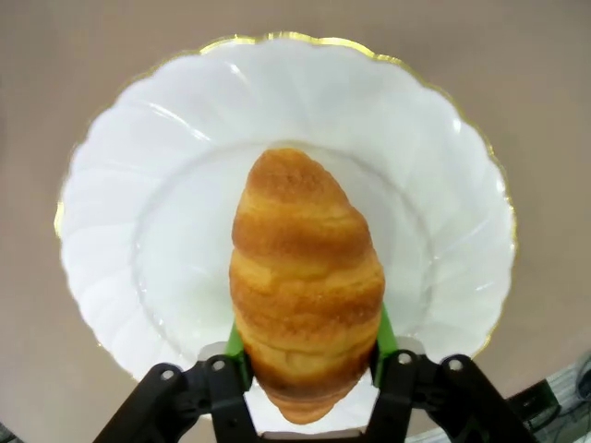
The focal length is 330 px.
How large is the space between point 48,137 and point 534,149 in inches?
8.99

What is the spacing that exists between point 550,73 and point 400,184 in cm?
9.1

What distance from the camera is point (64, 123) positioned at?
0.407ft

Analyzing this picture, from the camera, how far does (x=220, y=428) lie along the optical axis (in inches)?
2.99

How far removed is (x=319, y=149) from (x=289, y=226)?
0.113 ft

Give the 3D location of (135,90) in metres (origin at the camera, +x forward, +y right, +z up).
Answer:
(0.104, -0.058, 0.050)

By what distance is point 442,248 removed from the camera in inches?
5.17

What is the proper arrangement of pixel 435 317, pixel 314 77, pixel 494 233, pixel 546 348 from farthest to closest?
pixel 546 348 → pixel 435 317 → pixel 494 233 → pixel 314 77

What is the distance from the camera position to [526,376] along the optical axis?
189 millimetres

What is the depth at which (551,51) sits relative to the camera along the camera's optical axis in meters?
0.10

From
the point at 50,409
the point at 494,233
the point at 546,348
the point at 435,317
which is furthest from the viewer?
the point at 50,409

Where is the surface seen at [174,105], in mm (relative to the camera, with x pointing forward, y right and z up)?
(108, -43, 44)

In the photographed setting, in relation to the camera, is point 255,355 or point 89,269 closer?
point 255,355

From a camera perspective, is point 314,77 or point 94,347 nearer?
point 314,77

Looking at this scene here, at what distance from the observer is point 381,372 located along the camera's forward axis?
0.10m

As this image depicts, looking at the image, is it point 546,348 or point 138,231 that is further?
point 546,348

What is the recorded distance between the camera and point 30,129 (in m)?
0.12

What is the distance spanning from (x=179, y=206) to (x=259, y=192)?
0.05m

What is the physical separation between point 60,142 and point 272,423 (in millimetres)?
204

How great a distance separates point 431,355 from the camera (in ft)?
0.52

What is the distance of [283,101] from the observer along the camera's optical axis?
4.25 inches

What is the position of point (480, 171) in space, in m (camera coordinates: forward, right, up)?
(0.113, 0.070, 0.022)

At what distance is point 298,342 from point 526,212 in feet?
0.40
